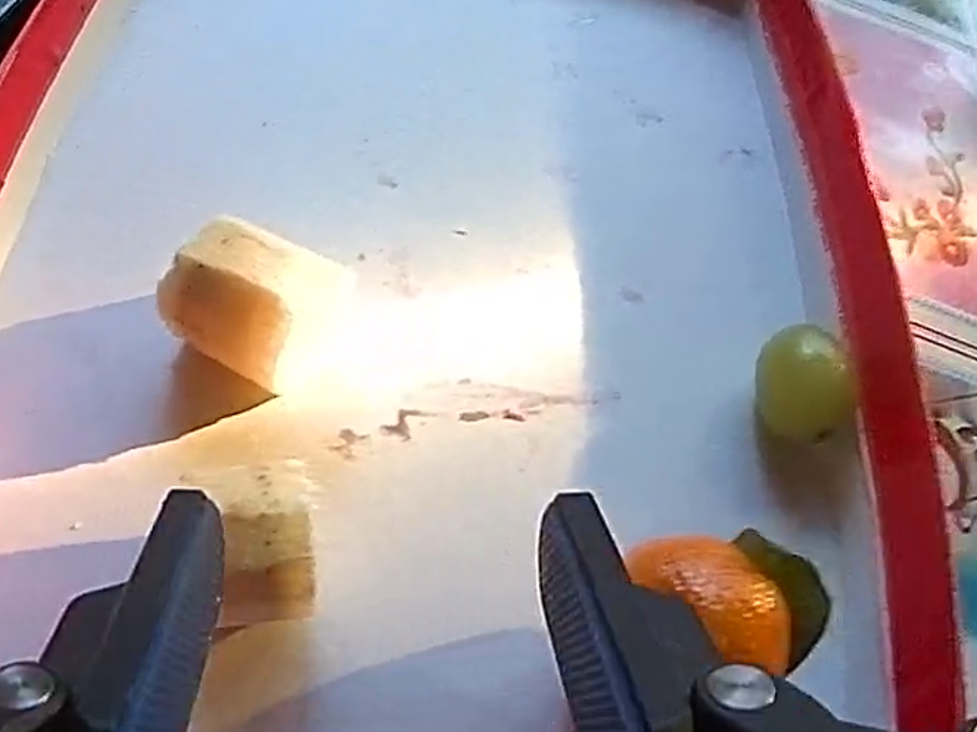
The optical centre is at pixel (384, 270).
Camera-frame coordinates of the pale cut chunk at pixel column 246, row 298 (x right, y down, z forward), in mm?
(-24, 3, 159)
